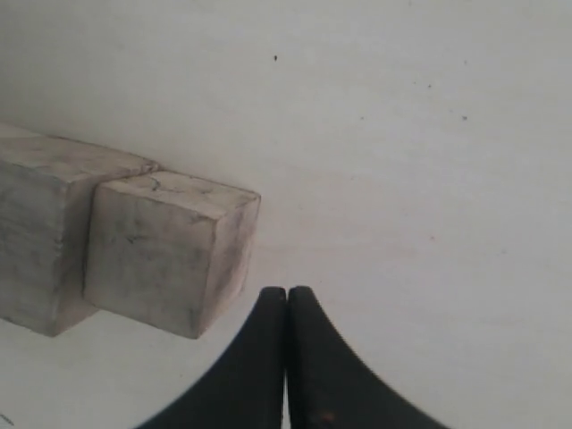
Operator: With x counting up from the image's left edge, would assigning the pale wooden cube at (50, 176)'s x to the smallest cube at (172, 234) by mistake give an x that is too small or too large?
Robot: too small
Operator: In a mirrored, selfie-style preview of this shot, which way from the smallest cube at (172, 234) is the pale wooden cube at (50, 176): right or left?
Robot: right
